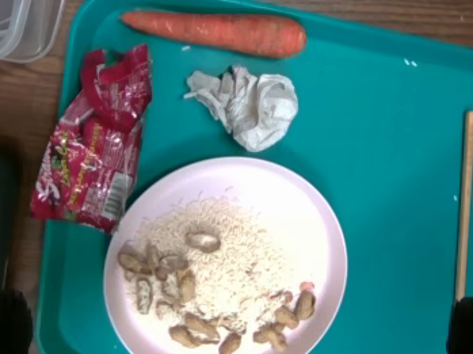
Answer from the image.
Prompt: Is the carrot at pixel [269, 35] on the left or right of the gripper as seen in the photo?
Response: Right.

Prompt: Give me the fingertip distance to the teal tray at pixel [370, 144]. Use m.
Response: ~0.290 m.

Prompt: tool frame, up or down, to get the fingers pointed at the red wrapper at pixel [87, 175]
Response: Down.

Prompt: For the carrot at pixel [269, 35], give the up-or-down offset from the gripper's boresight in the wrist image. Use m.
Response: Up by 0.014 m.

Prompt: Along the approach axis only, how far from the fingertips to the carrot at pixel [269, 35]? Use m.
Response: ~0.241 m.

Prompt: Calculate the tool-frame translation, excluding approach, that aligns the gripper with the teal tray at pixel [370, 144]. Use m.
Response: Right by 0.106 m and down by 0.077 m.

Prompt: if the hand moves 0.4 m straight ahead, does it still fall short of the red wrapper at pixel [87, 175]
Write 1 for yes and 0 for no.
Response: 0

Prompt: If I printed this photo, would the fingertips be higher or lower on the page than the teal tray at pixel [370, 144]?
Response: Lower.

